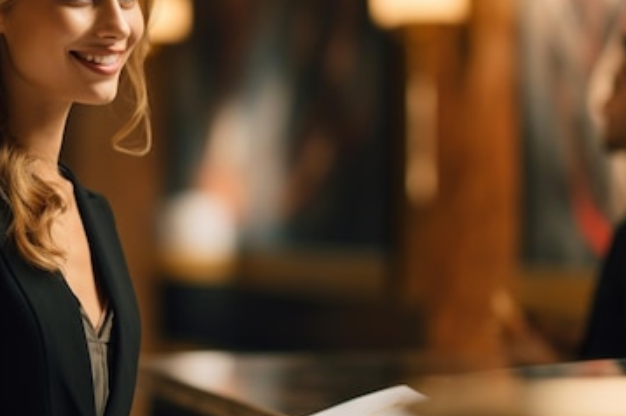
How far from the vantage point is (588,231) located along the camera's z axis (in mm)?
13170

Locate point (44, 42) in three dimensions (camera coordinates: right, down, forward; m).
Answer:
(-0.42, -0.26, 4.70)

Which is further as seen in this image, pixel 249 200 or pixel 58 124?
pixel 249 200

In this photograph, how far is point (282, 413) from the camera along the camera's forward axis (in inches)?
241

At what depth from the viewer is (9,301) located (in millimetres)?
4397

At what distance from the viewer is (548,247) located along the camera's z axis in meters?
14.0

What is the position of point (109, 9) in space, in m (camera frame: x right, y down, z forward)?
(-0.32, -0.32, 4.72)

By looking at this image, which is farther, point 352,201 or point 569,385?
point 352,201

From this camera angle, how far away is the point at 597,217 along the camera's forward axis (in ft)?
42.6

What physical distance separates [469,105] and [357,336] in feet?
6.93

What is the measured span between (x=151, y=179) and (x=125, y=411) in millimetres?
19948

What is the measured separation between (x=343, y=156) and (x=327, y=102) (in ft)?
1.94

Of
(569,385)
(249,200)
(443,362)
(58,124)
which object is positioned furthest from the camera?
(249,200)

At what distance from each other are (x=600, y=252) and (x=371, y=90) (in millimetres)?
4524

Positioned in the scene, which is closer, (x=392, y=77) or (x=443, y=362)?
(x=443, y=362)

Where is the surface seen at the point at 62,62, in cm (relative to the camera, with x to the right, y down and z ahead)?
(-40, -23, 470)

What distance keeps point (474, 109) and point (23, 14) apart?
11.3 m

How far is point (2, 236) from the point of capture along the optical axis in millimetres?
4463

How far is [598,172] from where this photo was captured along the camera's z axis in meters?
12.9

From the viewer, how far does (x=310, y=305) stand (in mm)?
18711

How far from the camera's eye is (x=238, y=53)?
21.3 m

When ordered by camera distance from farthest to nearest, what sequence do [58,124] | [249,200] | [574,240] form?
[249,200]
[574,240]
[58,124]

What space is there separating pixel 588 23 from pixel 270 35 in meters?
7.10
